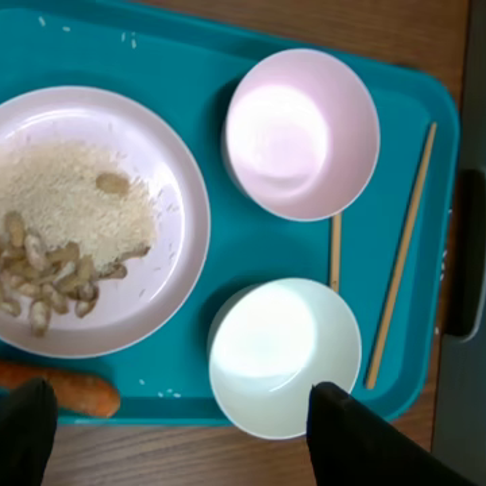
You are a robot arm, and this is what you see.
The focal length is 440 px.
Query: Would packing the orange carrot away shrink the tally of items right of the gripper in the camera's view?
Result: no
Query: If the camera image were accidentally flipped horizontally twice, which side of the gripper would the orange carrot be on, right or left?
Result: left
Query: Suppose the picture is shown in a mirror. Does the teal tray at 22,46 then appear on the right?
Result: yes
